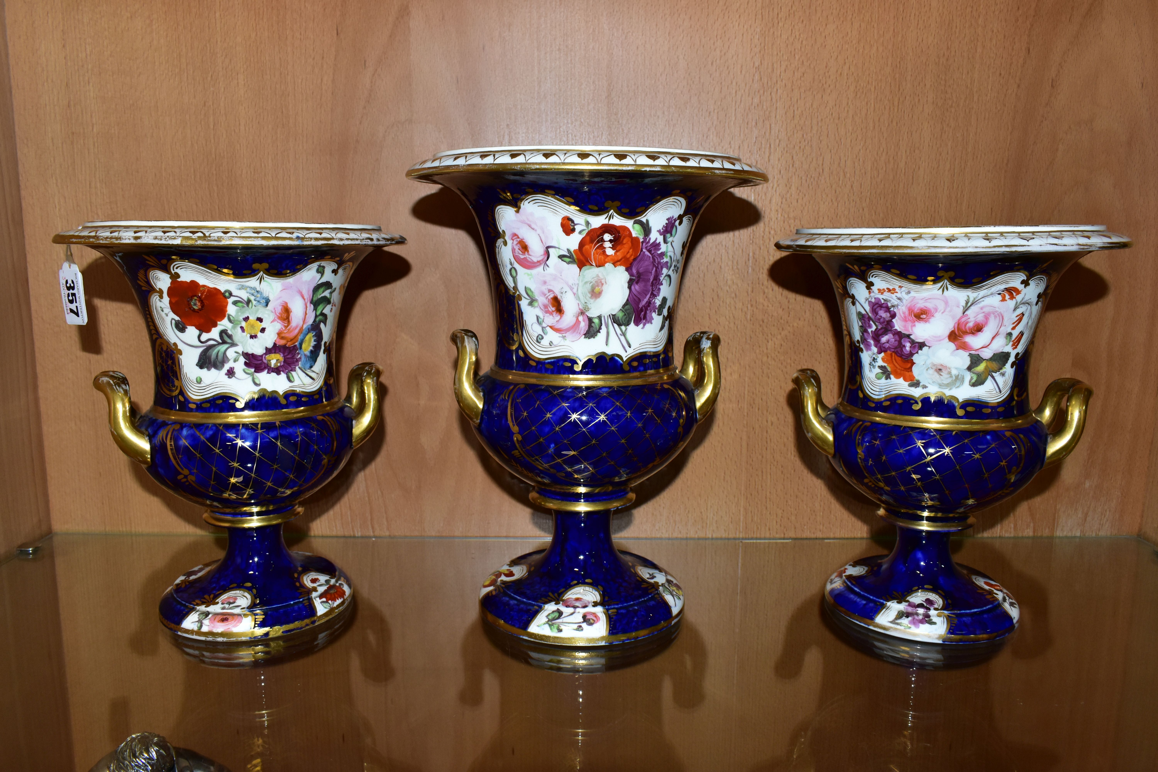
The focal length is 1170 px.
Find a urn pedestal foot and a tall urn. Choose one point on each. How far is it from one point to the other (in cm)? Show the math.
Urn pedestal foot: pixel (581, 601), depth ≈ 67.3 cm
Tall urn: pixel (584, 373), depth ≈ 64.5 cm
Offset in the image plane ≈ 13.1 cm
Depth offset = 67.3 - 64.5 = 2.8 cm
Total distance = sqrt(offset in the image plane^2 + depth offset^2) = sqrt(13.1^2 + 2.8^2) = 13.4 cm
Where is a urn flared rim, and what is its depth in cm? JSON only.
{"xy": [587, 162], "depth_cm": 59.3}
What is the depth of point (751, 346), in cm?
78.7
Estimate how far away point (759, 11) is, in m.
0.752
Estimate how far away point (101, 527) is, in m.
0.817
